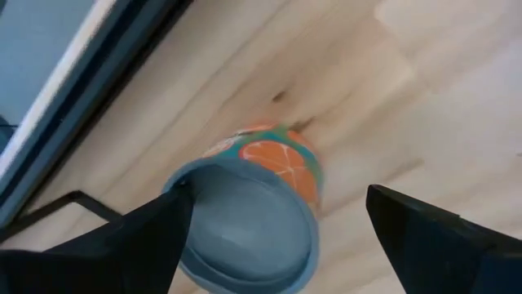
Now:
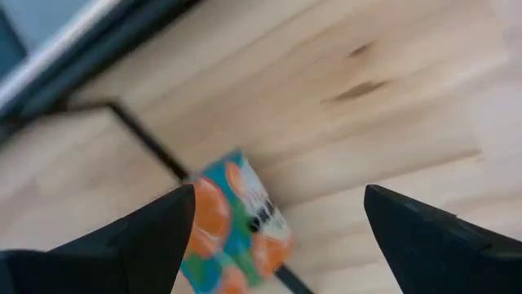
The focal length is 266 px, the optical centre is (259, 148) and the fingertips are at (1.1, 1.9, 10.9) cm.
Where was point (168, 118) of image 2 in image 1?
[128, 196]
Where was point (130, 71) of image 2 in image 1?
[81, 164]
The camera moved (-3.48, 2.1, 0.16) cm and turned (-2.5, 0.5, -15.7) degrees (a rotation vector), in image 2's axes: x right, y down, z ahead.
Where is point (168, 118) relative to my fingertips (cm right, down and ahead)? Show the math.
Same point in image 1: (128, 196)
Lens distortion: small
Corrected for the turn = (128, 196) rotated by (2.5, -0.5, 15.7) degrees = (119, 147)
Shift in x = 119 - 168 = -49 px
Pixels from centre = 119 - 259 = -140 px
Depth = (focal length × move right - pixels from centre × move ahead) / shift = (266 × (-3.48) - (-140) × 0.16) / (-49) = (-925.68 - (-22.4)) / (-49) = -903.28 / (-49) = 18.4 cm
Right of the camera = (x - centre x) × depth / focal length = (168 - 259) × 18.4 / 266 = -6.3 cm
Down from the camera = (y - centre y) × depth / focal length = (118 - 148) × 18.4 / 266 = -2.1 cm
From the fingertips = (right, down, depth) - fingertips = (-6.3, -2.1, 18.4) - (1.1, 1.9, 10.9) = (-7.4, -4.0, 7.5) cm
Would closing now pinch that exact spot? no
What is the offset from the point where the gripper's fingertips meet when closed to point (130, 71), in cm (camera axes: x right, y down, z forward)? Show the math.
Same point in image 1: (81, 164)
Lens distortion: small
Corrected for the turn = (81, 164) rotated by (2.5, -0.5, 15.7) degrees = (81, 103)
Shift in x = 81 - 130 = -49 px
Pixels from centre = 81 - 259 = -178 px
Depth = (focal length × move right - pixels from centre × move ahead) / shift = (266 × (-3.48) - (-178) × 0.16) / (-49) = (-925.68 - (-28.48)) / (-49) = -897.2 / (-49) = 18.3 cm
Right of the camera = (x - centre x) × depth / focal length = (130 - 259) × 18.3 / 266 = -8.9 cm
Down from the camera = (y - centre y) × depth / focal length = (71 - 148) × 18.3 / 266 = -5.3 cm
From the fingertips = (right, down, depth) - fingertips = (-8.9, -5.3, 18.3) - (1.1, 1.9, 10.9) = (-10.0, -7.2, 7.4) cm
Would closing now pinch that exact spot? no
